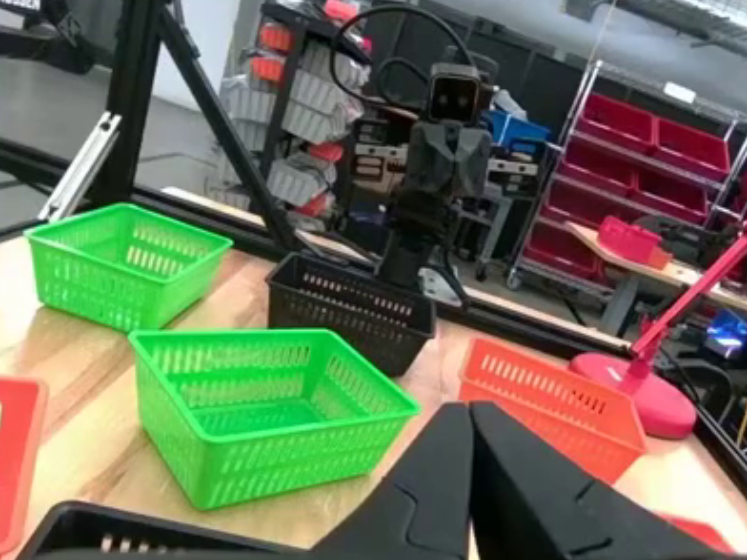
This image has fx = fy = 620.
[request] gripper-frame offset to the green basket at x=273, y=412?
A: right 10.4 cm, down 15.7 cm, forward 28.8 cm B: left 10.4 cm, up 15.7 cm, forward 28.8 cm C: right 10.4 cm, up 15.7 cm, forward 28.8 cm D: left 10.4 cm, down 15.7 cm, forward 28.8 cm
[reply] D
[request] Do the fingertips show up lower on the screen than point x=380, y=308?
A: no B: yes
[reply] B
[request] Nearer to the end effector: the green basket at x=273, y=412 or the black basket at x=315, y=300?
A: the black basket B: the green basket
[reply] B
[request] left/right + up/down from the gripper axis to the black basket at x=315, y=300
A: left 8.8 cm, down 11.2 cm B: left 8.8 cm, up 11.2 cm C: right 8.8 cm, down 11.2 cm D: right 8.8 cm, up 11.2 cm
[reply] A
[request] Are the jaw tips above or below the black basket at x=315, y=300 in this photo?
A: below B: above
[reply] A
